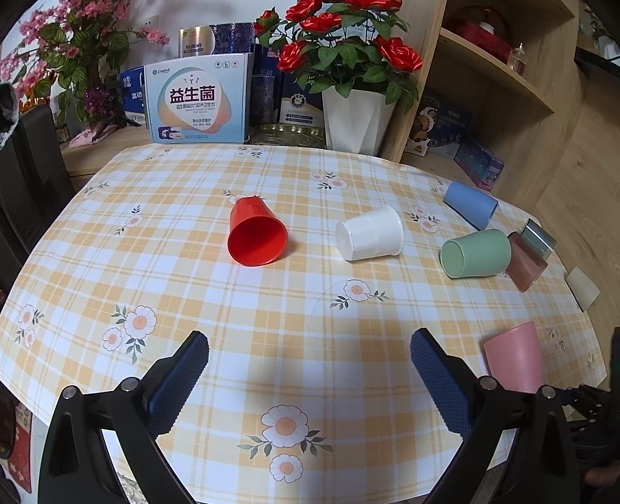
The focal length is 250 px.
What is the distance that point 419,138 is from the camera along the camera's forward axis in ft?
2.18

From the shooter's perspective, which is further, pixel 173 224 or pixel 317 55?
pixel 317 55

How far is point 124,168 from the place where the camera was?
1.324ft

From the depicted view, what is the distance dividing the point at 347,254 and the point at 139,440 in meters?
0.27

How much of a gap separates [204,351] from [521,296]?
471 millimetres

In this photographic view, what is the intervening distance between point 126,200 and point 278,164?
0.29 metres

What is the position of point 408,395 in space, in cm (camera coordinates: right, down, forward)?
(9.5, 13.7, 20.0)

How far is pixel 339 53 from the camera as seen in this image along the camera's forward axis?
0.30m

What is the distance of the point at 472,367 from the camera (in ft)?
0.73

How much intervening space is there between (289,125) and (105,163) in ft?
1.78

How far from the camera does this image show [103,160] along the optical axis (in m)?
0.49

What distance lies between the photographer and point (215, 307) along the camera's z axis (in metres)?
0.24

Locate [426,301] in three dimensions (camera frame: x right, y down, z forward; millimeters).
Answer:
(144, 60, 282)

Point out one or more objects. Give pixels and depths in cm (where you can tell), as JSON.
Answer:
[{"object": "white cup", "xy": [369, 238], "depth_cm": 27.8}, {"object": "green cup", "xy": [475, 254], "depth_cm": 28.4}, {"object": "printed box", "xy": [198, 101], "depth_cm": 48.2}, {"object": "wooden shelf", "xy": [493, 70]}, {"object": "red cup", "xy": [257, 233], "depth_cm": 30.1}, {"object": "table", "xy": [187, 282], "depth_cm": 25.2}]

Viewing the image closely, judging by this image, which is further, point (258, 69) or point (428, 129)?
point (428, 129)

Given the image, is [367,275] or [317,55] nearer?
[367,275]

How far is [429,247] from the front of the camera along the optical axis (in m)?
0.36

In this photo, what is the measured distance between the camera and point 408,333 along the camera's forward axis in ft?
0.82
